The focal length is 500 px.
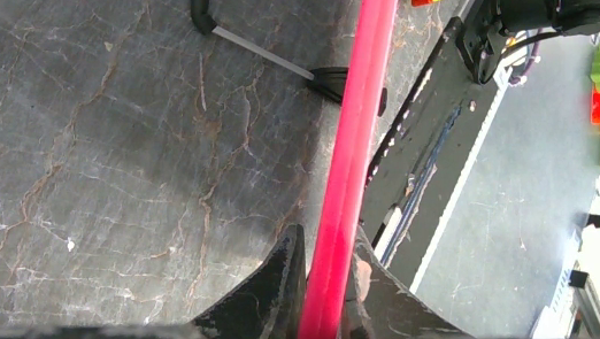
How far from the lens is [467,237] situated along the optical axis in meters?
0.541

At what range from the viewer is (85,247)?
267 millimetres

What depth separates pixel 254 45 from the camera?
331 mm

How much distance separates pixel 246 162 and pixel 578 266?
68.6 centimetres

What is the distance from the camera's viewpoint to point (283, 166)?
358mm

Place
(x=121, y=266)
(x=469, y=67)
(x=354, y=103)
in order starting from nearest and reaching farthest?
(x=354, y=103) → (x=121, y=266) → (x=469, y=67)

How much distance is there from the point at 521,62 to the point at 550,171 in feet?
0.602

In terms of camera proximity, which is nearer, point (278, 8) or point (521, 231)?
point (278, 8)

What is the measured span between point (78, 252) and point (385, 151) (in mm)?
265

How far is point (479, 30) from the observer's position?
0.521 m

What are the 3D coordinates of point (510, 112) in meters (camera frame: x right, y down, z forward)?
(0.260, -0.071, 0.599)

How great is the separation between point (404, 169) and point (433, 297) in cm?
14.3

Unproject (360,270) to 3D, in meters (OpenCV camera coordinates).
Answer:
(0.013, 0.021, 0.104)

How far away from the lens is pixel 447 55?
1.633 feet

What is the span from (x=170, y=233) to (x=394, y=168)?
0.731 ft

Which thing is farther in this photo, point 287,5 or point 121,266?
point 287,5

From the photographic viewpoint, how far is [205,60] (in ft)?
1.019

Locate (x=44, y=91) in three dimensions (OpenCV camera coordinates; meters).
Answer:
(-0.125, -0.038, 0.250)

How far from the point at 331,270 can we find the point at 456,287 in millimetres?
492

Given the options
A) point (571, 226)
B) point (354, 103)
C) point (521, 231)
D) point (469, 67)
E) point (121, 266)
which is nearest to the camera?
point (354, 103)

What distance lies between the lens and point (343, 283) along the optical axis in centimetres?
8.2

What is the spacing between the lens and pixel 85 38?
0.262 metres

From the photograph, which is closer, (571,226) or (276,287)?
(276,287)
